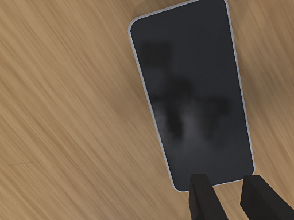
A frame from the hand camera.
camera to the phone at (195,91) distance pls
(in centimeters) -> 14.6 centimeters
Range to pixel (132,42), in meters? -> 0.139 meters
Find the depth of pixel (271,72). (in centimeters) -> 14.8 centimeters
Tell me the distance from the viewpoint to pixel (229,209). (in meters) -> 0.181 meters
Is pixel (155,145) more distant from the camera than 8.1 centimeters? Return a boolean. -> True
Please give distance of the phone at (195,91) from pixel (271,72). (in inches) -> 2.3 inches
